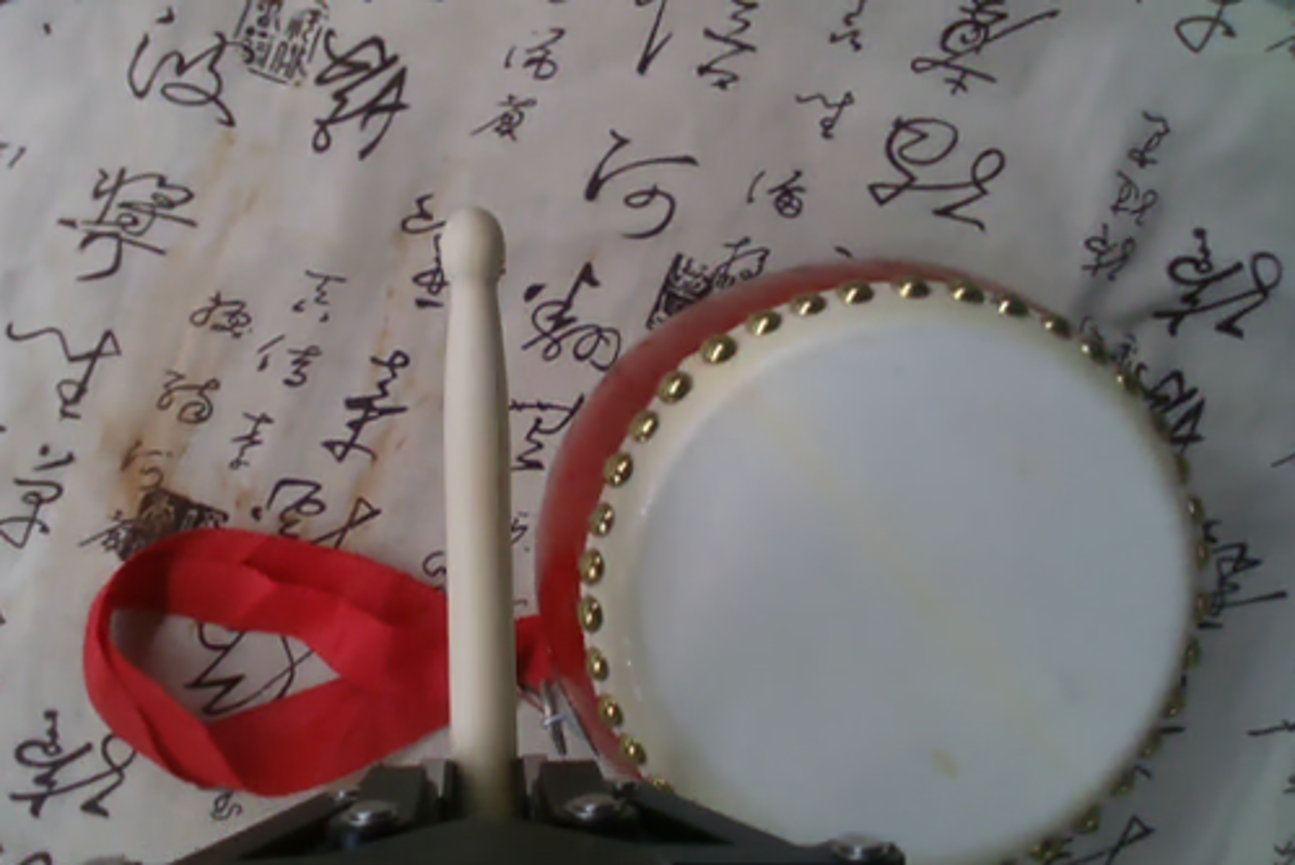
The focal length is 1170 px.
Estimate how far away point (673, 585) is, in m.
0.30
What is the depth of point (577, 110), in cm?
40.2
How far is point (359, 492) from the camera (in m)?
0.41
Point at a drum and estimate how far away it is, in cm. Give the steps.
Position in the image: (868, 562)
Endpoints: (563, 439), (1183, 672)
Size in the image = √((1183 - 563)² + (672 - 439)²) = 662 px
Physical size ≈ 17.4 cm
Depth = focal length × physical size / size in the image = 1170 × 17.4 / 662 = 30.8 cm
